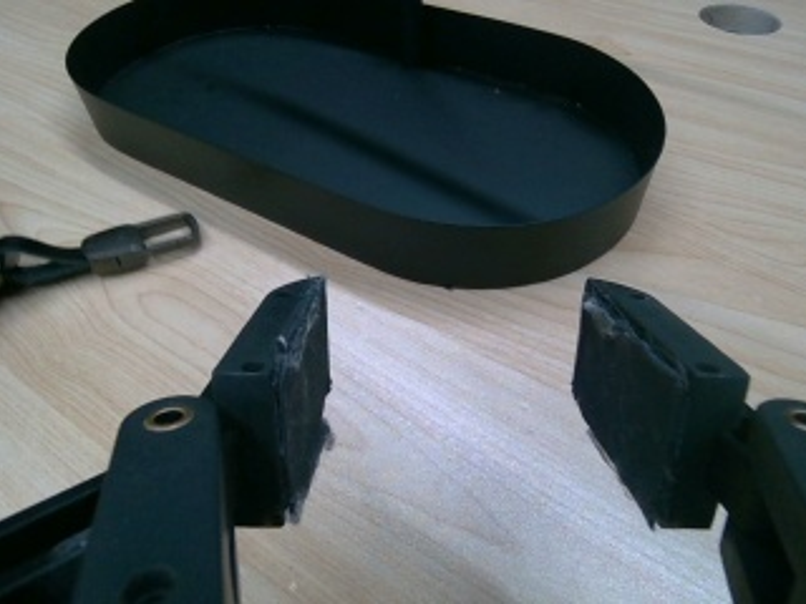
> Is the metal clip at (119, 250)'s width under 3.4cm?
yes
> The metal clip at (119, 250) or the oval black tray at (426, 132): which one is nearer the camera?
the metal clip
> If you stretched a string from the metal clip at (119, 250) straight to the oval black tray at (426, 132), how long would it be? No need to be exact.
15cm
